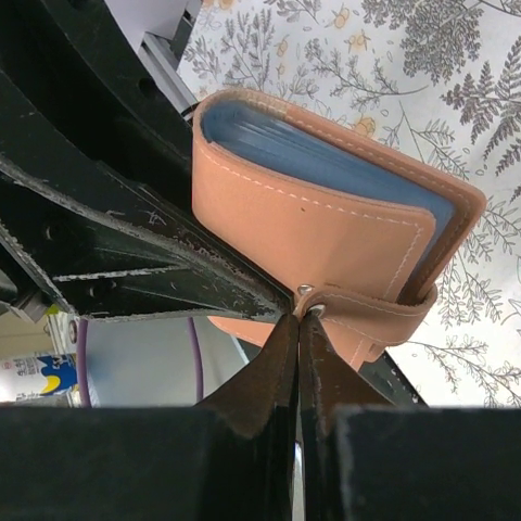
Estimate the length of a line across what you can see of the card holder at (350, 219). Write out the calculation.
True span ≈ 7.8 cm
Edges: (193, 159), (435, 288)
Apparent span = √((435 − 193)² + (288 − 159)²) = 274 px
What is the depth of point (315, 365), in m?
0.098
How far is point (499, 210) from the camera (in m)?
0.268
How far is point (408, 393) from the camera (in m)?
0.312
